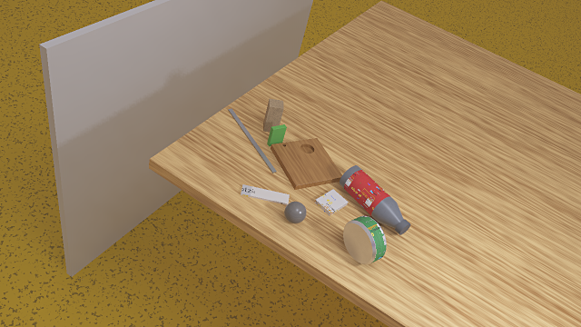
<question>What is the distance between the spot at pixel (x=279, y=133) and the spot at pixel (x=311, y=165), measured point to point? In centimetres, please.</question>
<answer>10.2 cm</answer>
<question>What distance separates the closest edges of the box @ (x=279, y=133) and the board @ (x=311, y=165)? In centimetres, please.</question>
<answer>0.6 cm</answer>
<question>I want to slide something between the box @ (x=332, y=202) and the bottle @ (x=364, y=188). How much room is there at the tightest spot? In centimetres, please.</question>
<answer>1.6 cm</answer>
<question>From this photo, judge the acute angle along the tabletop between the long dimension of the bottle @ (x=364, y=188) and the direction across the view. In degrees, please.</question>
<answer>51 degrees</answer>
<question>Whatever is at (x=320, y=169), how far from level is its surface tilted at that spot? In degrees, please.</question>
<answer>0 degrees</answer>
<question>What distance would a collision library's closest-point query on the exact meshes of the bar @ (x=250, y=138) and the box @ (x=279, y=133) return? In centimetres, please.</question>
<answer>2.4 cm</answer>
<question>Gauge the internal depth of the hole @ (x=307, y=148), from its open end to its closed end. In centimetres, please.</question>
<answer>0.9 cm</answer>
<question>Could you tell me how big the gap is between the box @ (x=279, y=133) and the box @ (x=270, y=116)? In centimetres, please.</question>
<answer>2.7 cm</answer>
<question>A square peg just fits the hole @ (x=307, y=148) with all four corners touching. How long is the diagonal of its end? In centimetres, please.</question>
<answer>3.2 cm</answer>
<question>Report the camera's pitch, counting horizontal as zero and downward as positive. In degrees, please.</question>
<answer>41 degrees</answer>
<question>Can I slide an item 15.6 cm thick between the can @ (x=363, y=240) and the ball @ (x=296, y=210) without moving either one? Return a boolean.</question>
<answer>false</answer>
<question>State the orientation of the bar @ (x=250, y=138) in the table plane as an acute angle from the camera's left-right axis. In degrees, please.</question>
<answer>59 degrees</answer>
